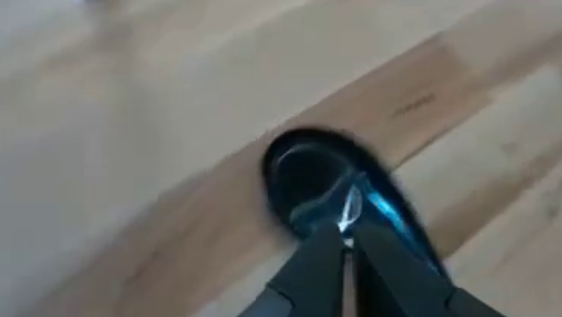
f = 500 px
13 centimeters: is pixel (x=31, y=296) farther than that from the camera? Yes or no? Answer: Yes.
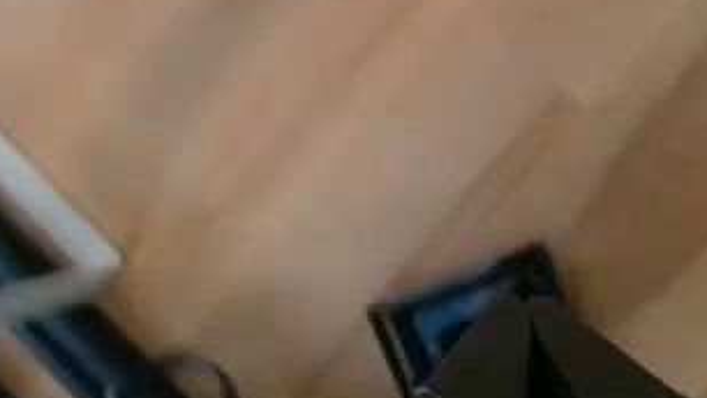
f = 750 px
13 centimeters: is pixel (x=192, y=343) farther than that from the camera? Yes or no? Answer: Yes.
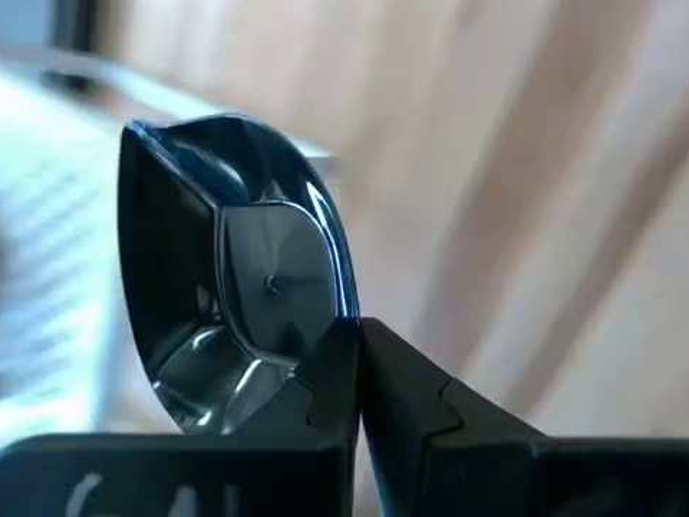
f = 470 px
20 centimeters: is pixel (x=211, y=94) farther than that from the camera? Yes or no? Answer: Yes.
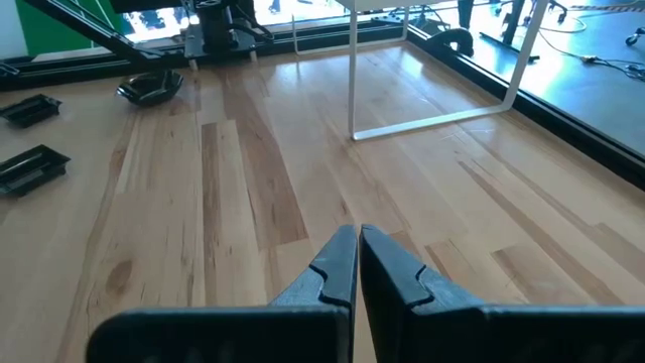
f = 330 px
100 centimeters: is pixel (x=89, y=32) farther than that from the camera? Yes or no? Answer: No.
